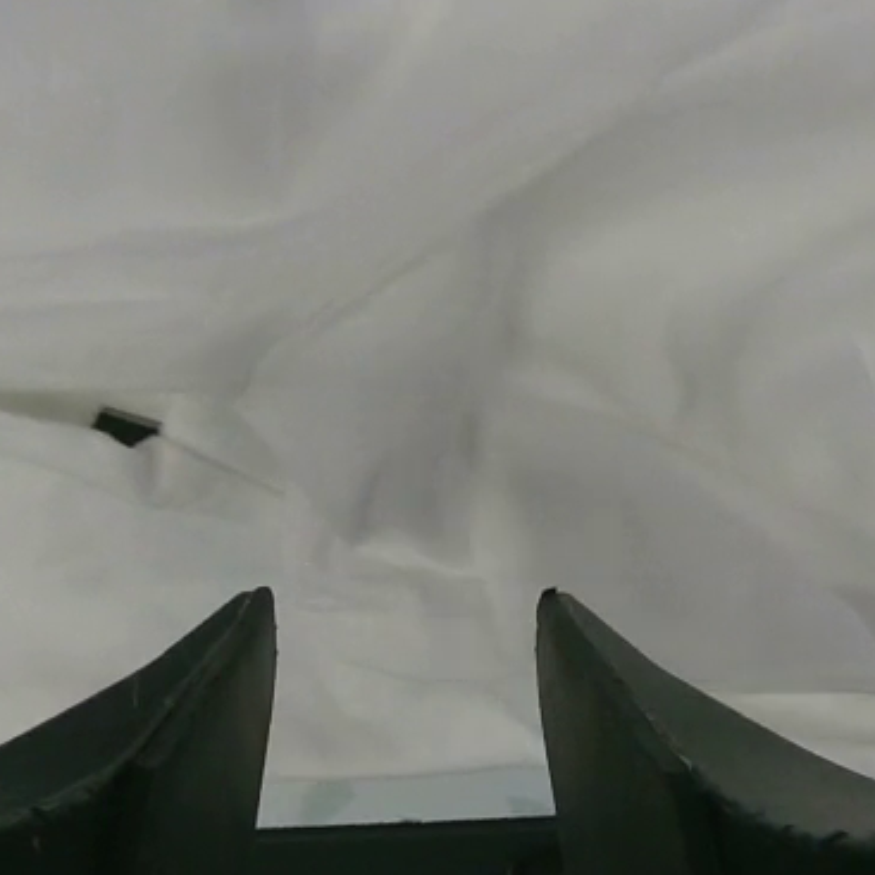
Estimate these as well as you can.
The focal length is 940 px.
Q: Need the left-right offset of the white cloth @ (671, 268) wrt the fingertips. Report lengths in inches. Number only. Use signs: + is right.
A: 2.1
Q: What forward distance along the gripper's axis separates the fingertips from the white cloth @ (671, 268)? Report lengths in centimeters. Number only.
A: 7.4
